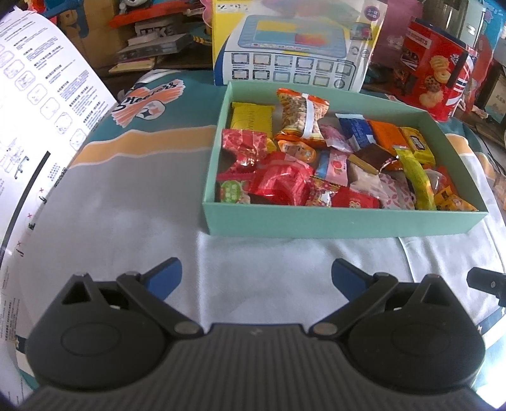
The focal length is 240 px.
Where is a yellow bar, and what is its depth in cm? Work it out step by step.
Location: (253, 117)
Endpoints: (231, 117), (272, 122)
Span in the image = √((272 - 231)² + (122 - 117)²) = 41 px
Actual span ≈ 6.0 cm
Depth = focal length · actual span / span in the image = 240 · 6.0 / 41 = 35.1 cm
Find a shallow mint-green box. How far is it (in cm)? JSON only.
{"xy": [345, 221], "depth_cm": 21.8}
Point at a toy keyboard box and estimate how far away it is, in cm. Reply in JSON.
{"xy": [297, 50], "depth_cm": 36.9}
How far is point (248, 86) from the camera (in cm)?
34.1
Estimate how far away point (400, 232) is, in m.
0.239
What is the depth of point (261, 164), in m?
0.273
